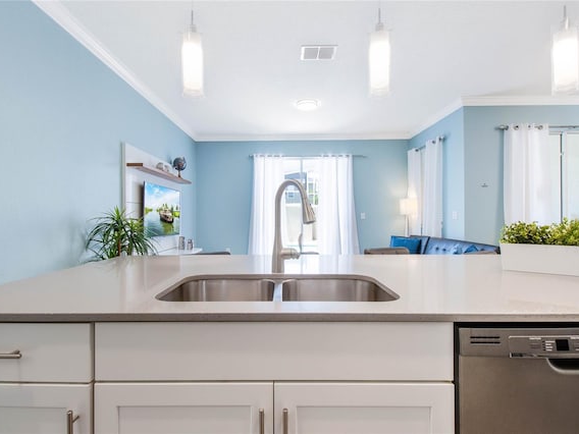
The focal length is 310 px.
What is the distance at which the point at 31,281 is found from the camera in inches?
39.4

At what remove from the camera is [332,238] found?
5.42 meters

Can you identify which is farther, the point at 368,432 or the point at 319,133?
the point at 319,133

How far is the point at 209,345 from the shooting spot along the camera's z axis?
730 millimetres

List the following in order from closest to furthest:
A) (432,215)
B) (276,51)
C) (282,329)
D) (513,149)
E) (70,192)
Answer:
1. (282,329)
2. (70,192)
3. (276,51)
4. (513,149)
5. (432,215)

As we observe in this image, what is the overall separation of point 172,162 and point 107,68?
1.72 meters

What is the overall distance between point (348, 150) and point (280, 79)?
2.64m

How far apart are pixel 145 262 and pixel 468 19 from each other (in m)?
2.71

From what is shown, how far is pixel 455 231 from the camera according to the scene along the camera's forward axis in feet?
13.5

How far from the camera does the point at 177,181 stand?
425cm

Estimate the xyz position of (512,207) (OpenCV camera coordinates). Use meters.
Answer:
(2.71, -0.12, 3.82)

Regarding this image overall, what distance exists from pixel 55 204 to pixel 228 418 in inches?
78.2

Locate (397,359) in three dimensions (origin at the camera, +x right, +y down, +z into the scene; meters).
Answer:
(0.26, 0.34, 0.74)

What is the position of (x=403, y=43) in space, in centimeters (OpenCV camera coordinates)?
(92, -141, 253)

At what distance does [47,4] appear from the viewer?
6.28 feet

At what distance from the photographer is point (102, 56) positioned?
8.30ft

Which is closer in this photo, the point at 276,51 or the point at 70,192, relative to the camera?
the point at 70,192

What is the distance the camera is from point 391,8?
2.12 metres

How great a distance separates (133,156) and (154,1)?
1452mm

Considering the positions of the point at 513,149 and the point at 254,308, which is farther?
the point at 513,149

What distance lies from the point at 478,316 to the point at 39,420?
3.48 ft

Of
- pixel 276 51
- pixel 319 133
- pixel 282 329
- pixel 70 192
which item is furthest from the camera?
pixel 319 133

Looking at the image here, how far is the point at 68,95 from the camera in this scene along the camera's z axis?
2.12 metres
